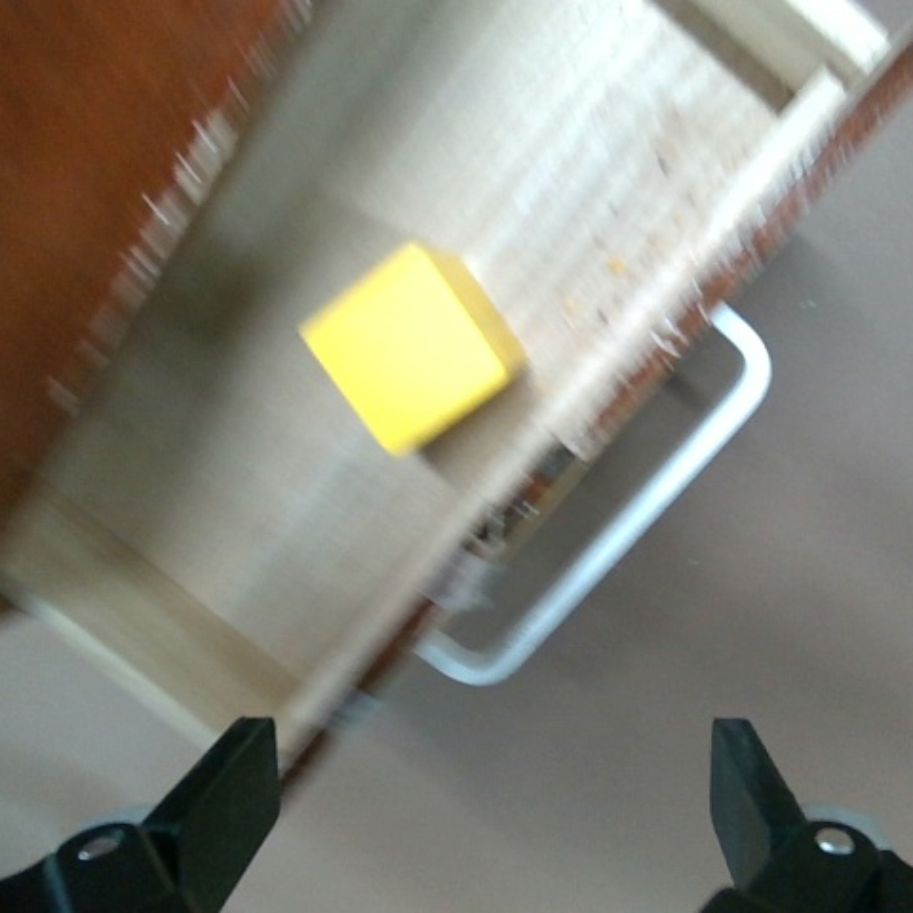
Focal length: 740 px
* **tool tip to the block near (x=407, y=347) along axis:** 3 inches
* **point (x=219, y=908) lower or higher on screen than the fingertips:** lower
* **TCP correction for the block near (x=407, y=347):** 1 inch left and 4 inches up
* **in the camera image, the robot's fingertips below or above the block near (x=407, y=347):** below
